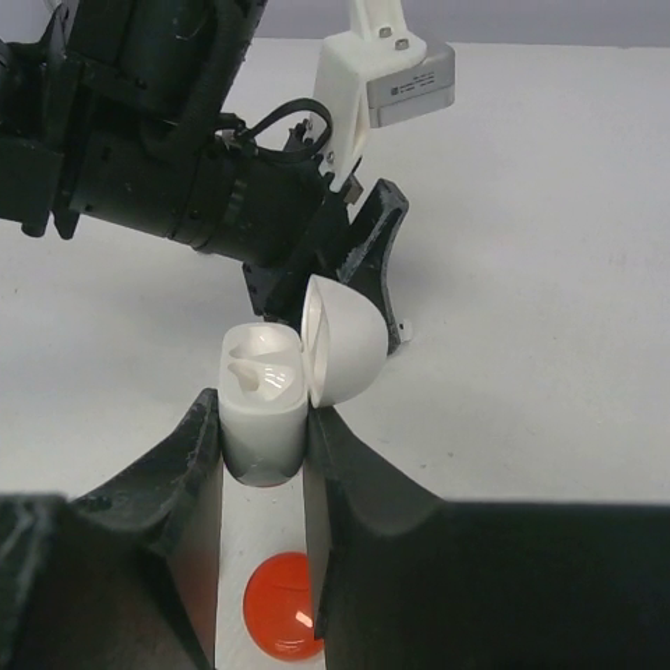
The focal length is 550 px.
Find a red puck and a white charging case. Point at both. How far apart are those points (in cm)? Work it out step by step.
Red puck: pixel (284, 609), depth ~ 25.9 cm
White charging case: pixel (265, 380), depth ~ 12.5 cm
Difference in the image plane ~ 12.0 cm
Depth difference = 25.9 - 12.5 = 13.4 cm
Straight-line distance = sqrt(difference in the image plane**2 + depth difference**2) = sqrt(12.0**2 + 13.4**2) = 18.0 cm
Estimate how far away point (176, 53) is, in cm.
19.9
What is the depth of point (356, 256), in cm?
26.5
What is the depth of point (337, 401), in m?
0.131
